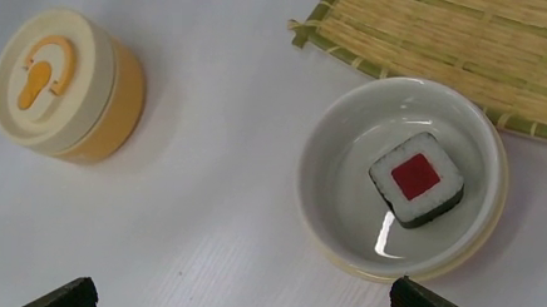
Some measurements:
Of the small white bowl @ <350, 221> and the orange-banded lunch box bowl @ <69, 84>, the one in front from the camera's view is the small white bowl.
In reality, the orange-banded lunch box bowl @ <69, 84> is 5.1 inches wide.
The distance separating the orange-banded lunch box bowl @ <69, 84> and the small white bowl @ <350, 221> is roughly 9.3 inches.
